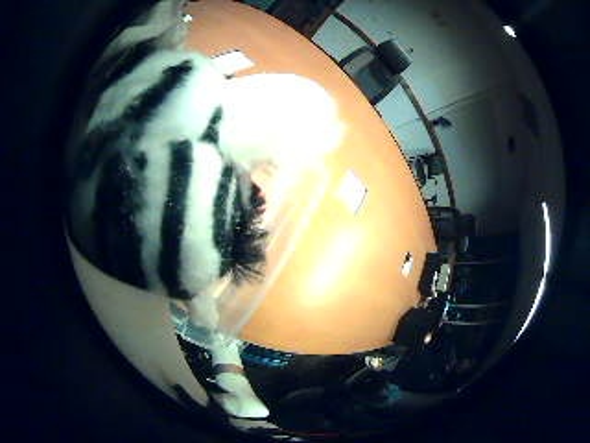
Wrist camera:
Query: What's the depth of the surface at (316,288) in this frame? Report lengths in cm. Number only.
Result: 43
Query: camera to the surface at (358,240) distance pls
Report lengths in cm. Number only.
Result: 57
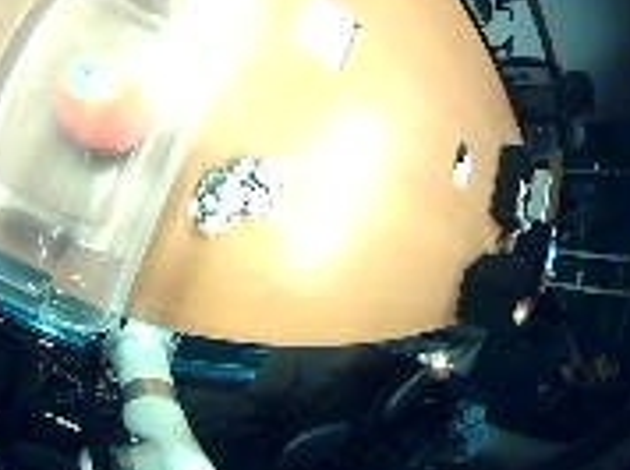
Query: What's the depth of the surface at (359,252) in this frame? Report lengths in cm. Number only.
Result: 72
Query: camera to the surface at (376,132) distance pls
Report lengths in cm. Number only.
Result: 63
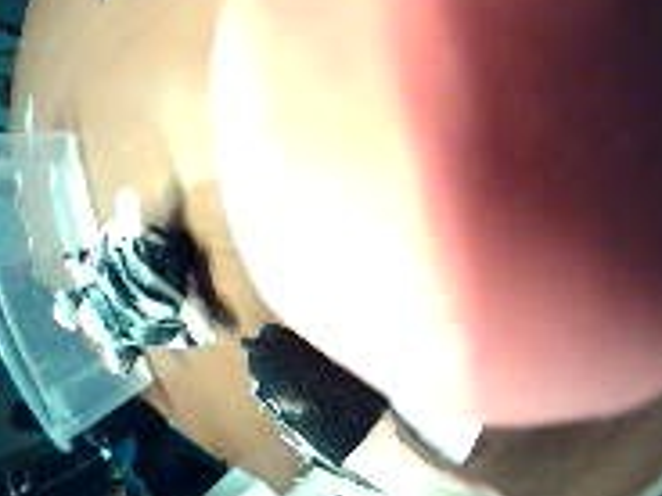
Query: What's the depth of the surface at (124,44) in this frame? Report lengths in cm. Number only.
Result: 15
Query: camera to the surface at (181,138) distance pls
Report lengths in cm. Number only.
Result: 16
